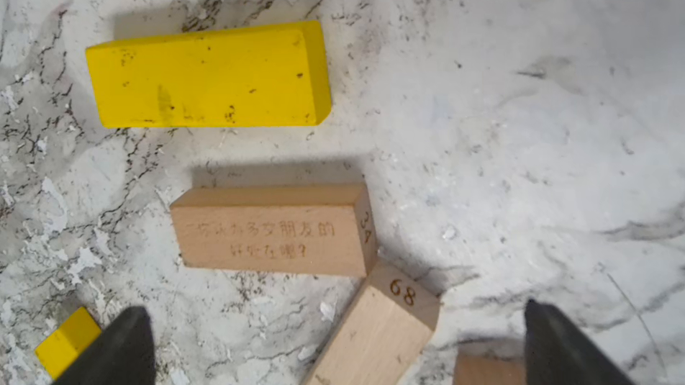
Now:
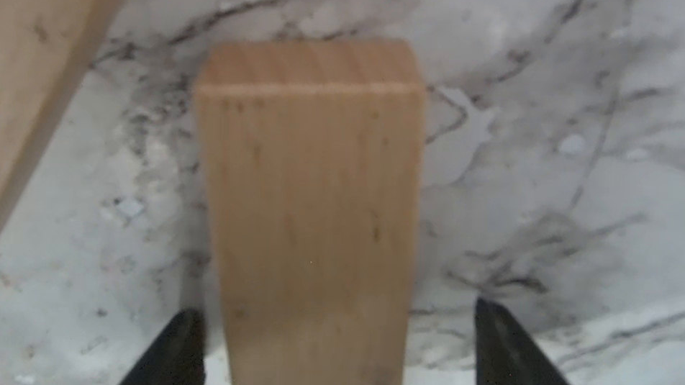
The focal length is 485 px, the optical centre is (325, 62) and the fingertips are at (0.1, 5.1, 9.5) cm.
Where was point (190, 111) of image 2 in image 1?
[445, 380]
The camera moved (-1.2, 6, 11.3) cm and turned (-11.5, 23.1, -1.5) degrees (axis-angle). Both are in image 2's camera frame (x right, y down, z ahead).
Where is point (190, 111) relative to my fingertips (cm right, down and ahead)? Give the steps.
Same point in image 1: (445, 380)
Lens distortion: small, but non-square pixels can throw off triangulation
Depth by eye ≈ 7.6 cm
Right of the camera = (x - centre x) · depth / focal length = (190 - 325) · 7.6 / 485 = -2.1 cm
Down from the camera = (y - centre y) · depth / focal length = (111 - 62) · 7.6 / 485 = 0.8 cm
Offset = (right, down, depth) - fingertips = (-2.1, 0.8, 7.6) - (0.1, 5.1, 9.5) = (-2.2, -4.3, -1.9) cm
Is that point where the fingertips would close? no
